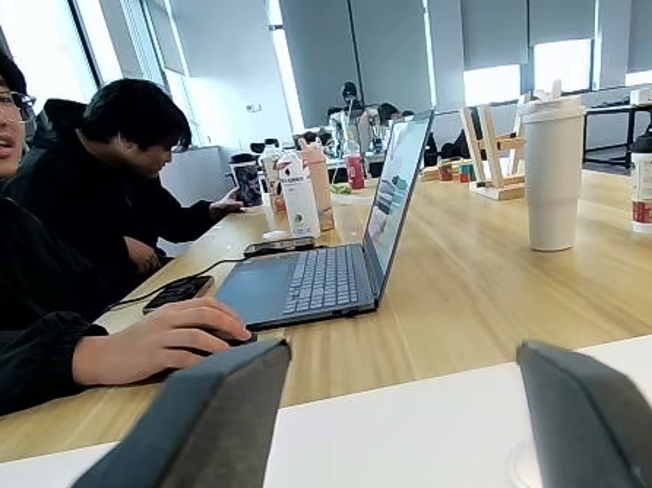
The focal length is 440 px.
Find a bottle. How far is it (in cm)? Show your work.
Location: (293, 173)
Opposite edges: (289, 151), (306, 235)
Span in the image = √((306 - 289)² + (235 - 151)²) = 86 px
Real span ≈ 16.6 cm
Depth = focal length · real span / span in the image = 440 · 16.6 / 86 = 84.9 cm
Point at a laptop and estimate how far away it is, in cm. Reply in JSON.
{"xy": [328, 282], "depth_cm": 61.3}
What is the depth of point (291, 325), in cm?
52.9
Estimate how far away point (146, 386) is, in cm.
43.8
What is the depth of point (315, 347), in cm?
46.7
